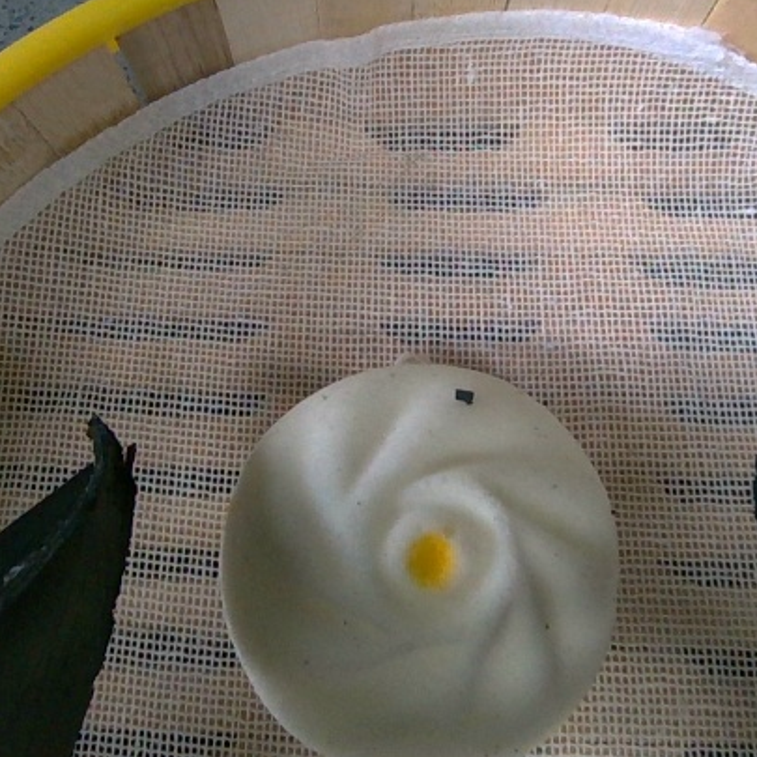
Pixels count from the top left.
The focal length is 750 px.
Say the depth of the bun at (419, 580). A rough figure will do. That's 0.09 meters.
